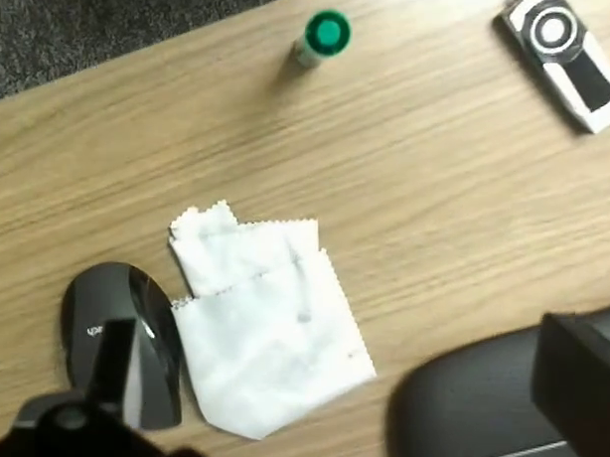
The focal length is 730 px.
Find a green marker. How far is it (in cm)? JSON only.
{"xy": [322, 42], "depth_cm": 36.7}
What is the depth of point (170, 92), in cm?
42.6
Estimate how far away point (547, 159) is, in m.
0.42
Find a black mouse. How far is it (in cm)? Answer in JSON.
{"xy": [114, 293], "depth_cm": 42.4}
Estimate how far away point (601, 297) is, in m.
0.43
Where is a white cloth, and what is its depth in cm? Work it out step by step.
Position in the image: (269, 333)
Opposite edges: (192, 382), (353, 319)
Size in pixels = √((353 − 192)² + (382 − 319)²) = 173 px
True size ≈ 10.6 cm
Distance = focal length × true size / size in pixels = 730 × 10.6 / 173 = 44.7 cm
